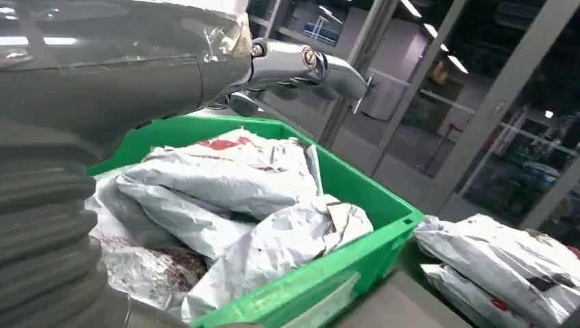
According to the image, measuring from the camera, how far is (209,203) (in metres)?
0.252

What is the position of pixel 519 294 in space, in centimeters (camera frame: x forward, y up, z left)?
(32.1, -14.4, -25.0)

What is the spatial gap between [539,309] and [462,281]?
0.075 meters

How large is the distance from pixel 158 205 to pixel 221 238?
0.058m

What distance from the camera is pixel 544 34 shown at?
5.636 feet

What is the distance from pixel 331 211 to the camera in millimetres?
218

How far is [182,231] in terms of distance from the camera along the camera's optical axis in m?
0.233

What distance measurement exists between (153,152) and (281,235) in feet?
0.520

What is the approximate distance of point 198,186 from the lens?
9.88 inches

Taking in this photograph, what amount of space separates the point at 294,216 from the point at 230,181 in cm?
7.2

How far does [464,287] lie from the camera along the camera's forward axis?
1.171ft

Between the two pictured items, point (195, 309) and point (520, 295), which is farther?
point (520, 295)

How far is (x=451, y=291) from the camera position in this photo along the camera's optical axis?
365 mm

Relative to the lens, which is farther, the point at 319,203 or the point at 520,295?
the point at 520,295

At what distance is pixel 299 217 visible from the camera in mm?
220

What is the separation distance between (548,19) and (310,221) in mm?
2282

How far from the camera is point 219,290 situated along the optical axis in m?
0.193

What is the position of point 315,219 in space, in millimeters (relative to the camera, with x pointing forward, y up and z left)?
(221, -41, -16)

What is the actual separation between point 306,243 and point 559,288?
331 millimetres

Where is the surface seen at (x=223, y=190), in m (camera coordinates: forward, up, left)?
(0.254, -0.023, 0.061)
